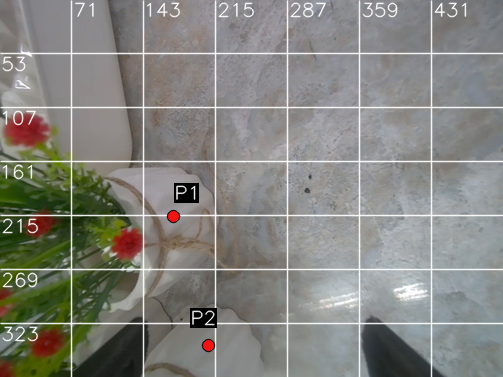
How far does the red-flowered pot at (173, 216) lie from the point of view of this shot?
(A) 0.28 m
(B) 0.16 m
B
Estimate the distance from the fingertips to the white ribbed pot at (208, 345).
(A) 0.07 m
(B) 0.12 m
B
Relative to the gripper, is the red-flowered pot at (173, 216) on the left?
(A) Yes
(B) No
A
